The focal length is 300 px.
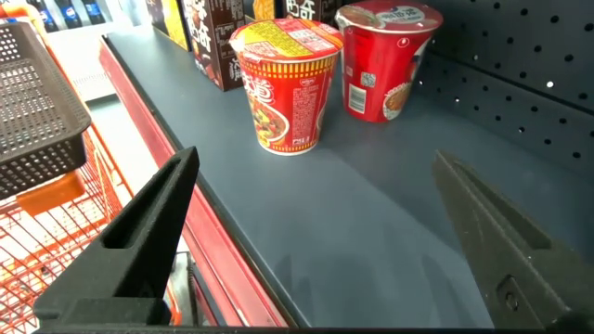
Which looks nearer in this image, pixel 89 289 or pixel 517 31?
pixel 89 289

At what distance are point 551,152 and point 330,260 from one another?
258mm

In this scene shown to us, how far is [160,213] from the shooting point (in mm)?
90

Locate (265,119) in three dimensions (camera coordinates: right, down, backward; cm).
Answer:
(-2.8, -4.5, -29.0)

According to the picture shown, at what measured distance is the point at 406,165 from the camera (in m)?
0.309

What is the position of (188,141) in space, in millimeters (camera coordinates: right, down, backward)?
(-115, -27, -327)

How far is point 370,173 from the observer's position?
0.981ft

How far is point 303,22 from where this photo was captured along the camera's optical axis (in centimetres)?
28.9

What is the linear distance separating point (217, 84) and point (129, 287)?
1.198 feet

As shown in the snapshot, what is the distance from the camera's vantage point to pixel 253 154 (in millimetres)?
316

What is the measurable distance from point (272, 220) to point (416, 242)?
118 millimetres

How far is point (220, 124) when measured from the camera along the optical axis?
1.155 ft

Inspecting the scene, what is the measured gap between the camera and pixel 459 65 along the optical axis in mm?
346

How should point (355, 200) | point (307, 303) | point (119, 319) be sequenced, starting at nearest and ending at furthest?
point (119, 319), point (307, 303), point (355, 200)

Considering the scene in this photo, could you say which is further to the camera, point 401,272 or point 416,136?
point 416,136

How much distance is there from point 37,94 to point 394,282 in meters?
0.602

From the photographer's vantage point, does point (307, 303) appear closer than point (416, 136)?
Yes

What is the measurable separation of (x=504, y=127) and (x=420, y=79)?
0.114m

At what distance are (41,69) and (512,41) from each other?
0.694 metres

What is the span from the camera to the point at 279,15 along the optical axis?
0.523 metres

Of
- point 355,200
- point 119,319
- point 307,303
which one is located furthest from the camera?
point 355,200

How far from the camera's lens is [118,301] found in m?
0.063

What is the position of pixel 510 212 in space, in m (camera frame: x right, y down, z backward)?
(0.063, 0.014, -0.090)
